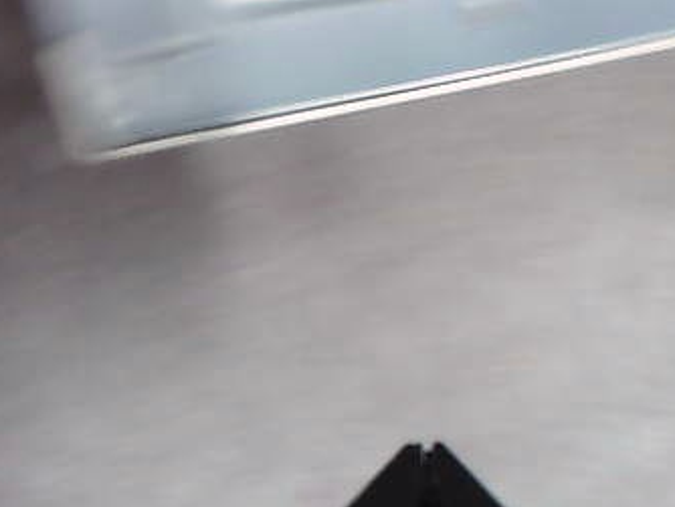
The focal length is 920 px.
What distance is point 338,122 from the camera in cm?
22.0

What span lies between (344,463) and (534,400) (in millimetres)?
60

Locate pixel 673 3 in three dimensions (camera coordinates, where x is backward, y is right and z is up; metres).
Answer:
(-0.214, 0.079, 0.059)

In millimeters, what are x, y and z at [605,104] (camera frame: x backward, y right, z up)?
(-259, 77, 43)

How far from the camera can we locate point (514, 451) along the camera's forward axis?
0.804 ft

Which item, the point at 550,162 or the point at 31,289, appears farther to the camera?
the point at 550,162

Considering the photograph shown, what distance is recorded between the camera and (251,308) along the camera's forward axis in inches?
8.26

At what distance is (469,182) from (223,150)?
6.7 cm

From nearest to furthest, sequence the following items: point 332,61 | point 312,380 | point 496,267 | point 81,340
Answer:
point 332,61 → point 81,340 → point 312,380 → point 496,267

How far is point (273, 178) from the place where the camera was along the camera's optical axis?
21.3 centimetres

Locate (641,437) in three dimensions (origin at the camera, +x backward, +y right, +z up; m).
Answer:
(-0.267, 0.091, -0.055)

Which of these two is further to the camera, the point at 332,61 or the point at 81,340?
the point at 81,340

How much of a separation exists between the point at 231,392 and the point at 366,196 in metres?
0.057

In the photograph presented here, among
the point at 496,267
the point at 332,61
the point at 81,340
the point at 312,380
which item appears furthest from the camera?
the point at 496,267

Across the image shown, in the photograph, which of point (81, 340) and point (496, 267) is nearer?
point (81, 340)

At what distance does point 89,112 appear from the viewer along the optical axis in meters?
0.182

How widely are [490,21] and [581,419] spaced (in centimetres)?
12.3

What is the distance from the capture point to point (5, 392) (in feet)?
0.612

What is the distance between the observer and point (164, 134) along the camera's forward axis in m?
0.168

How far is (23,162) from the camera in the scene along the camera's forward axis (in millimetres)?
189

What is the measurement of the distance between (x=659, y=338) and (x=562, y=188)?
0.059 metres

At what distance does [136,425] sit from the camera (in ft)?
0.650
